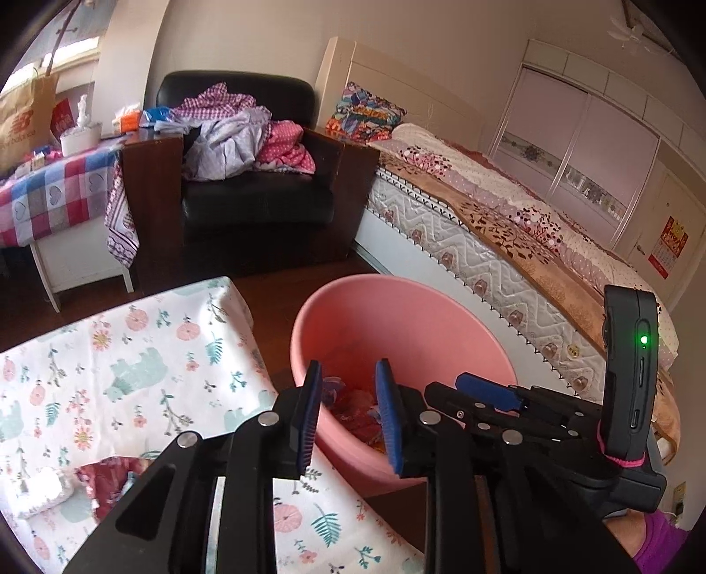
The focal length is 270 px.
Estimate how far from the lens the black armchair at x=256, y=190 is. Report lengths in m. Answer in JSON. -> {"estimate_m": 0.813}
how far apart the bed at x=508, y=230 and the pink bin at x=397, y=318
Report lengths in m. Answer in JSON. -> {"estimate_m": 0.710}
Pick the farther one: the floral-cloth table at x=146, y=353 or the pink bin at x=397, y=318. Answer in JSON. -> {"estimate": "pink bin"}
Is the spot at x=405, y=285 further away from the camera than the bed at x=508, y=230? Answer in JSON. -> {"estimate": false}
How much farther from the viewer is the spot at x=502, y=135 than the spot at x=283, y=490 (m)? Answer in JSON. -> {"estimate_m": 2.168}
